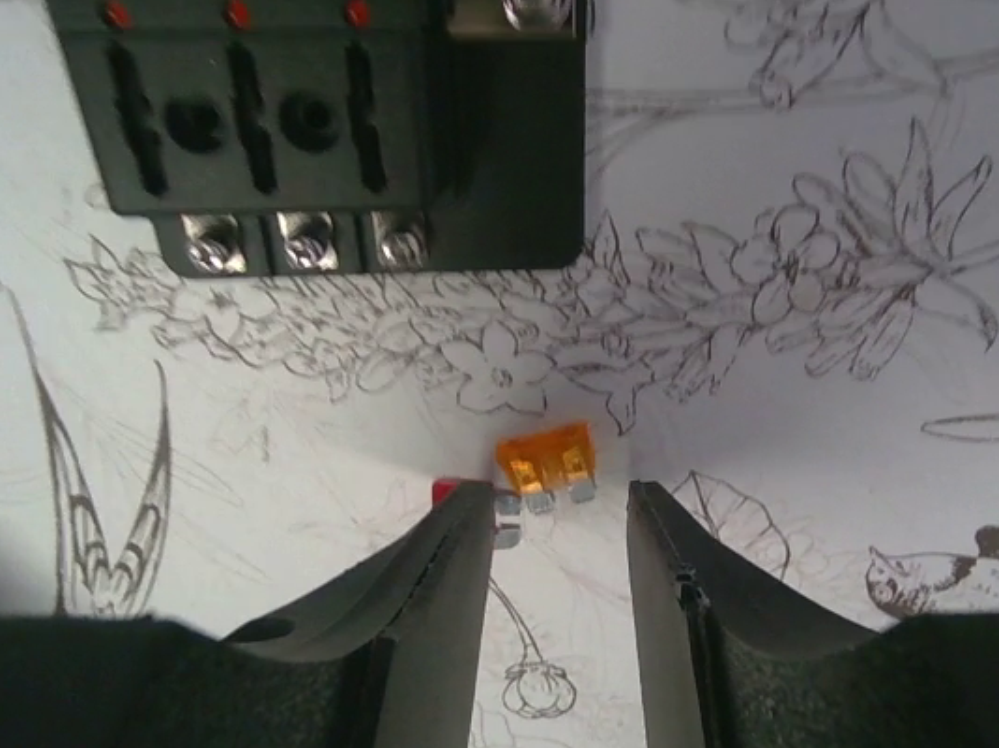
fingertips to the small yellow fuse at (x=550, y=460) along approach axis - 0.6 cm
